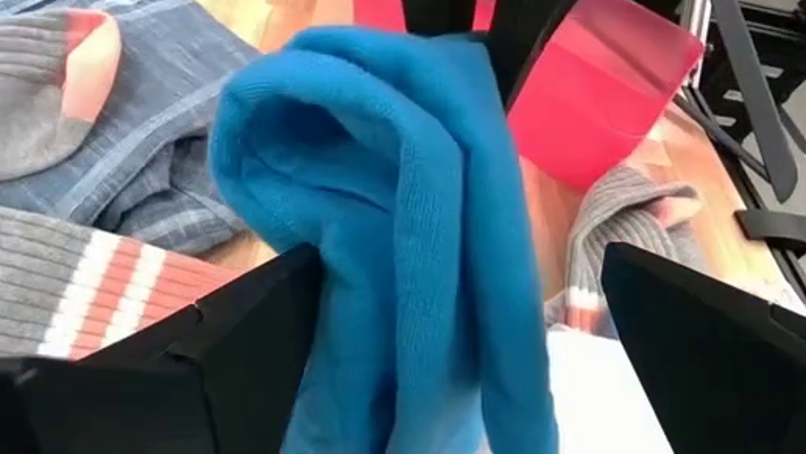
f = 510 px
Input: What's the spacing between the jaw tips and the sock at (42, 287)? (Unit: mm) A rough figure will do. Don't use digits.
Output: Two hundred four millimetres.
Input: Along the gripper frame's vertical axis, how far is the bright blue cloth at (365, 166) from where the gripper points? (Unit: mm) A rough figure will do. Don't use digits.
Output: Up twenty-three millimetres.
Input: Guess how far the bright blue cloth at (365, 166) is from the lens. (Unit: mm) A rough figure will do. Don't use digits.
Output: One hundred two millimetres.
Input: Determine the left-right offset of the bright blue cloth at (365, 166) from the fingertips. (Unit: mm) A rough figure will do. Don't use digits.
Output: Left twenty-two millimetres.
